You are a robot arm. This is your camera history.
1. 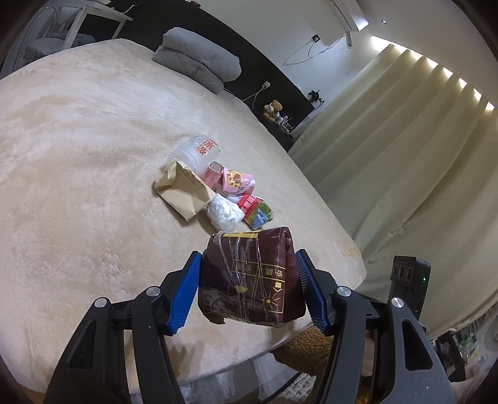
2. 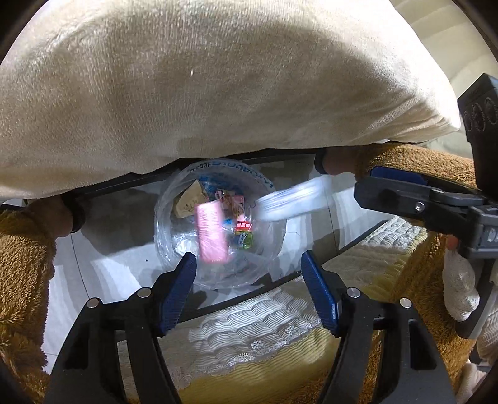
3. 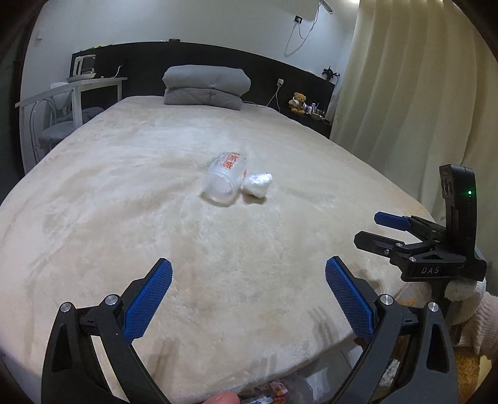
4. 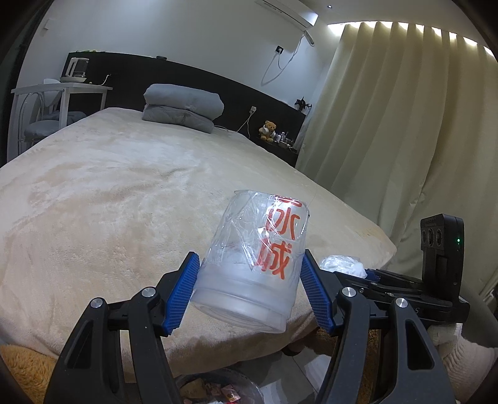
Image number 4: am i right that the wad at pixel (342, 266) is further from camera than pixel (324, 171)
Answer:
no
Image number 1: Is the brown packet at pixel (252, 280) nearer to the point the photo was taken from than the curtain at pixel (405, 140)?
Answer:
yes
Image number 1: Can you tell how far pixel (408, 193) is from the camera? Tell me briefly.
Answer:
The camera is 42 inches from pixel (408, 193).
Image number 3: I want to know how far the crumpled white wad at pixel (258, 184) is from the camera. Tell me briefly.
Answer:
14 inches from the camera.
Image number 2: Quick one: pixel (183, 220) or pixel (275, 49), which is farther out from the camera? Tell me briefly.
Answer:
Pixel (183, 220), it's more distant.
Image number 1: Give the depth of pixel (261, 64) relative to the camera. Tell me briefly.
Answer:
Pixel (261, 64) sits about 63 inches away.
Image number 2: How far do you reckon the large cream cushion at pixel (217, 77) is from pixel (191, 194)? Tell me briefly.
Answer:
Best guess: 14 inches.
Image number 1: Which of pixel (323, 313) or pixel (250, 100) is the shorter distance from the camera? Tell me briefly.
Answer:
Looks like pixel (323, 313).
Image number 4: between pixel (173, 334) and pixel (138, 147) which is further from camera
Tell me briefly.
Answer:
Pixel (138, 147) is deeper.
